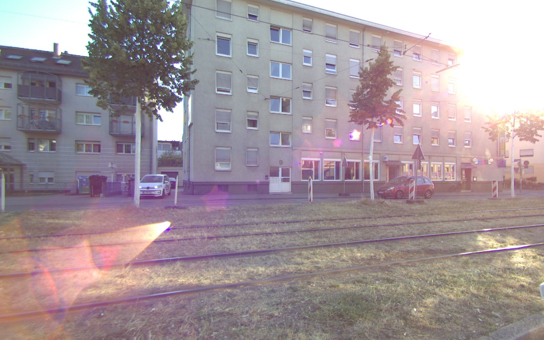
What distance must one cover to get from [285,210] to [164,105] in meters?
5.97

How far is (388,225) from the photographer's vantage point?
26.4 feet

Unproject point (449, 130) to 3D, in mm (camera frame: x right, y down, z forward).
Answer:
(18937, -4016, 30251)

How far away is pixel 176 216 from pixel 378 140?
22.3 m

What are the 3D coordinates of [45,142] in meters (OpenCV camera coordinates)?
(-23.35, -2.67, 29.90)

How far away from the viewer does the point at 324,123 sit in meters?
24.5

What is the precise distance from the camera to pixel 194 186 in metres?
20.4

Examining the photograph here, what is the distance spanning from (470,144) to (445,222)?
28.7 m

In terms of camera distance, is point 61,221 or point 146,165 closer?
point 61,221

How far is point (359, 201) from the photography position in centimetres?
1284

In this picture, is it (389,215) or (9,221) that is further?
(389,215)

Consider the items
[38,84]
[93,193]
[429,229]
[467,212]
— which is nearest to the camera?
[429,229]

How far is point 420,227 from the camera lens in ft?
25.7

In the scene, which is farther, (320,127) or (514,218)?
(320,127)

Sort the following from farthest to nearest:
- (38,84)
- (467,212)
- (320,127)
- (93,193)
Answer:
(38,84) → (320,127) → (93,193) → (467,212)

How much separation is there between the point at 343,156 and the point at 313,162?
5.19 m

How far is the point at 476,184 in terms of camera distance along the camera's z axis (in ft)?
104

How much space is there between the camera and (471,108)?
104 feet

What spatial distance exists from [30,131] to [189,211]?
96.5 feet

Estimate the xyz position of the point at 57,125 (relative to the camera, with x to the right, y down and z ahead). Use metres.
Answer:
(-22.06, -4.42, 29.82)

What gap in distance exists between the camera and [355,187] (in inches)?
1006

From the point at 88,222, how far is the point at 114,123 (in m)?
27.4

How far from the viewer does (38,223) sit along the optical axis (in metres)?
7.67
